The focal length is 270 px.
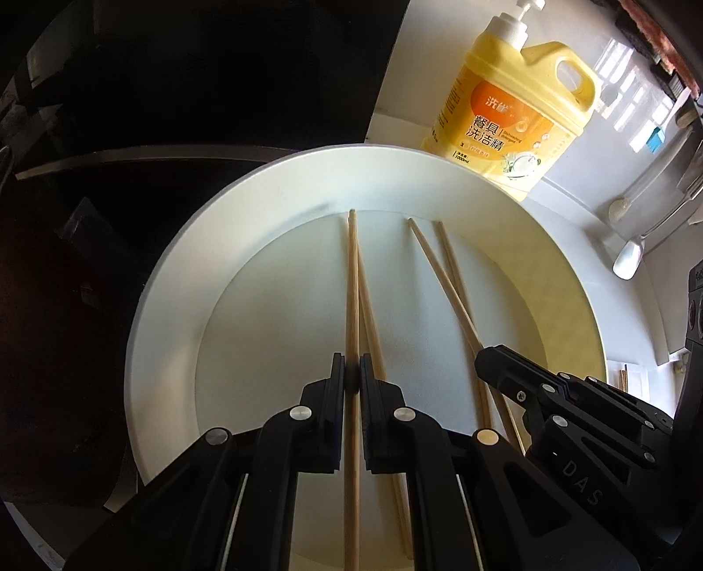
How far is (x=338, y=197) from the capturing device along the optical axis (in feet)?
0.585

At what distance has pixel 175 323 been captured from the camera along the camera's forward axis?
0.109 m

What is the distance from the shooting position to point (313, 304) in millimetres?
161

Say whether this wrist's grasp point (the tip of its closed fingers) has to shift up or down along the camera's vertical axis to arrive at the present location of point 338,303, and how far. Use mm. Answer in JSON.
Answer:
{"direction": "up", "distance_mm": 29}

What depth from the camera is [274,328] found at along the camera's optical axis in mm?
150

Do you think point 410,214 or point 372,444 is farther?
point 410,214

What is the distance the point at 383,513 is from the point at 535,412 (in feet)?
0.331

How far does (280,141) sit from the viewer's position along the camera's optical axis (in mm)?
229

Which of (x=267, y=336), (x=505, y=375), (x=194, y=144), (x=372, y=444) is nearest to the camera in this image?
(x=372, y=444)

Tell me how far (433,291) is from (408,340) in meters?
0.042

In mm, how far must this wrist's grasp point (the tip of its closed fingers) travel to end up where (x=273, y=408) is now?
50

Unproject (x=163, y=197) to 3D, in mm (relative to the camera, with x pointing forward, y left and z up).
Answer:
(202, 183, 93)

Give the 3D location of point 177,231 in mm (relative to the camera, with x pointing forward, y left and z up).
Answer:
(190, 148, 53)

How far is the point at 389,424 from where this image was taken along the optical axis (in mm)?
74

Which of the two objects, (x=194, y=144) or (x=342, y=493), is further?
(x=194, y=144)

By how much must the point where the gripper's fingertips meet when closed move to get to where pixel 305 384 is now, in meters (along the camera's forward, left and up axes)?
(0.011, 0.025, -0.015)

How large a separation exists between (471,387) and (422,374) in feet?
0.126

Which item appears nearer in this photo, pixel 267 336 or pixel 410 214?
pixel 267 336

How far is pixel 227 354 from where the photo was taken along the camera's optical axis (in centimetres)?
13.8

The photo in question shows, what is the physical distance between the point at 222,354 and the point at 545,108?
1.014 feet

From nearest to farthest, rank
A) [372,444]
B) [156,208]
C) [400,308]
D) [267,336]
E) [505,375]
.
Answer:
[372,444] → [505,375] → [267,336] → [400,308] → [156,208]

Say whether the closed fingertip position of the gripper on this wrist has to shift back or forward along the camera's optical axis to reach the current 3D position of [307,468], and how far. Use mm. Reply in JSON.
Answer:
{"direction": "back", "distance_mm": 67}

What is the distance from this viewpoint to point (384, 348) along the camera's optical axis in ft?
0.521

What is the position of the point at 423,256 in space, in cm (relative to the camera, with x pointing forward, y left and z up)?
(19.4, -5.3, 2.8)

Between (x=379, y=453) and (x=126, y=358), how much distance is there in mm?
97

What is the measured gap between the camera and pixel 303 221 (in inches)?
7.12

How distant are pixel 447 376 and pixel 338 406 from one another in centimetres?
10.3
